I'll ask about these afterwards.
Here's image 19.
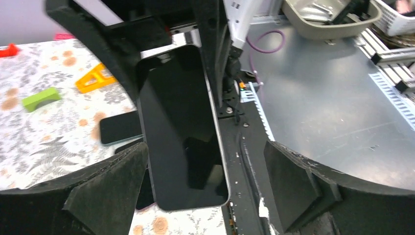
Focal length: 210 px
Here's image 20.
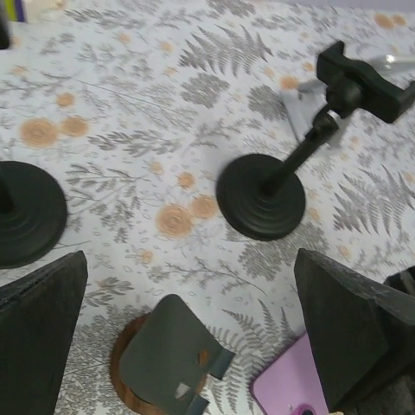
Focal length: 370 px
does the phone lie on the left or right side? Right.
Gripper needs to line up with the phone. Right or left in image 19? Left.
